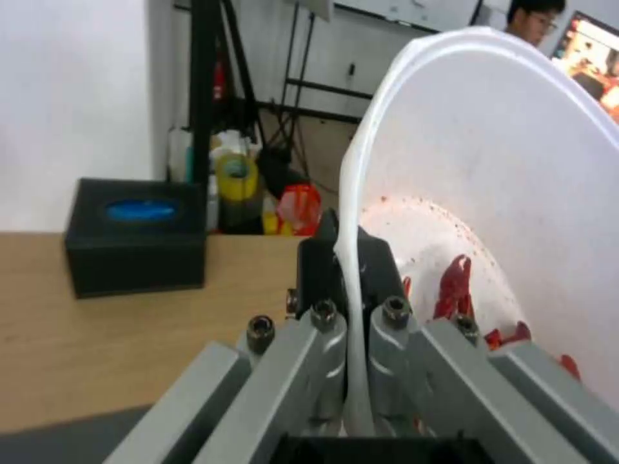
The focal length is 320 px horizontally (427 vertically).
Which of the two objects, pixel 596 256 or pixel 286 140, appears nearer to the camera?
pixel 596 256

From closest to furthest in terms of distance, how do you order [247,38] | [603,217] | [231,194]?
1. [603,217]
2. [231,194]
3. [247,38]

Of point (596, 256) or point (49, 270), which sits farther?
point (49, 270)

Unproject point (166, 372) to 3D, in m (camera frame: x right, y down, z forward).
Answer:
(-0.216, 0.159, 0.474)

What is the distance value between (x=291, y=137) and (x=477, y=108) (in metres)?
2.267

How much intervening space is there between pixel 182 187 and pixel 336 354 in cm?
56.3

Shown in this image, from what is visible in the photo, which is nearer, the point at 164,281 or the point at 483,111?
the point at 483,111

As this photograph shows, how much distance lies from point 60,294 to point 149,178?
0.658 ft

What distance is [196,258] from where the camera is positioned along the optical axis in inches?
21.06

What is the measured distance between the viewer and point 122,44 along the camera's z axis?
1.496 feet

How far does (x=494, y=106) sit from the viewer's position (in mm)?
196

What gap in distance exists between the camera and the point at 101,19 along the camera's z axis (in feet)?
1.420

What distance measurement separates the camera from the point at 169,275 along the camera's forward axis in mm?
535

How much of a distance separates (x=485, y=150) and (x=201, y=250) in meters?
0.443

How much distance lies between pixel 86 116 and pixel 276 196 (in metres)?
1.529

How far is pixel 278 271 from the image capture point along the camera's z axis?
65.8 cm

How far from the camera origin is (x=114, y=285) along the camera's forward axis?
51.3cm

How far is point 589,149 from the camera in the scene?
7.49 inches

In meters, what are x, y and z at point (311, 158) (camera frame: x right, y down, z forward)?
(0.024, -0.499, 2.773)

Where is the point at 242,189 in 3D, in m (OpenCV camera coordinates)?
(-0.194, -0.098, 0.928)

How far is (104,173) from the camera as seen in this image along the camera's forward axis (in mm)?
549

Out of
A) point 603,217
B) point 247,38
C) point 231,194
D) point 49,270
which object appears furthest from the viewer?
point 247,38

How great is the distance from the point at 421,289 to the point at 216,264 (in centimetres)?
49.7
